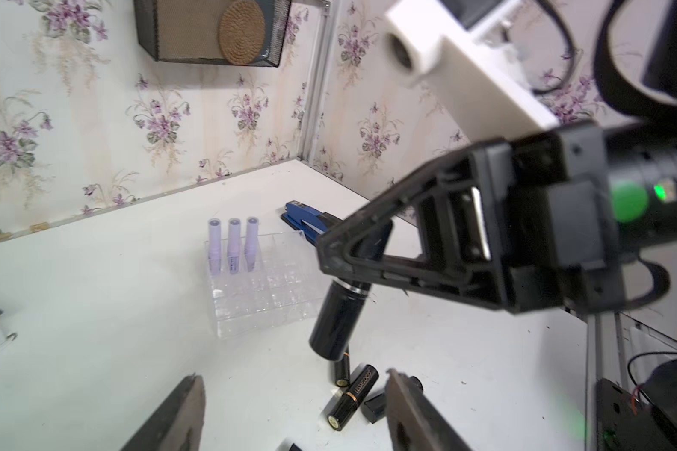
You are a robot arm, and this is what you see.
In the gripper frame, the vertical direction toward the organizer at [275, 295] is down.
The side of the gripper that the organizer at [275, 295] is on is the left.
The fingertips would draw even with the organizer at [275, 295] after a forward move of 10.9 inches.
